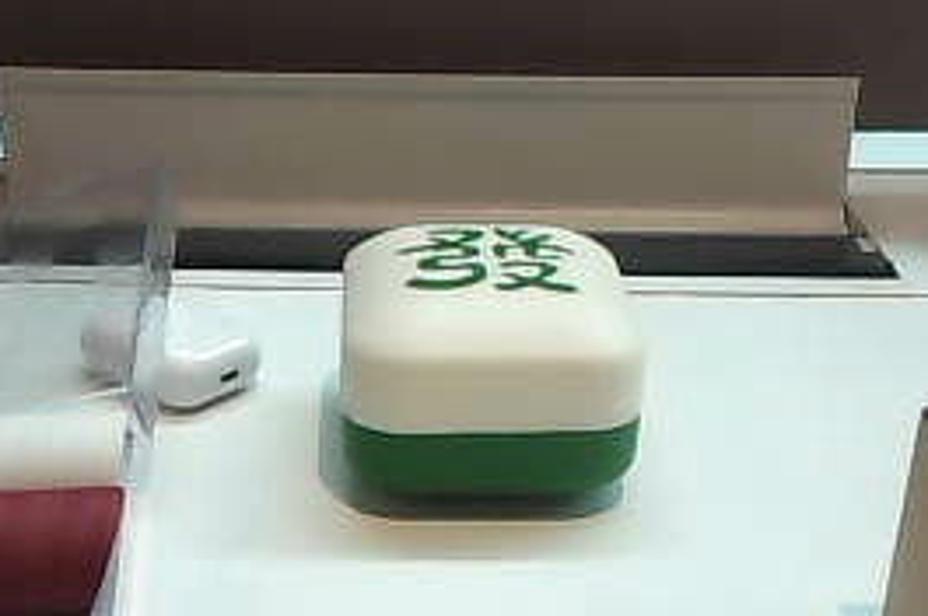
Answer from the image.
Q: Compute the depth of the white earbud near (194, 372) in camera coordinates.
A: 50.8 centimetres
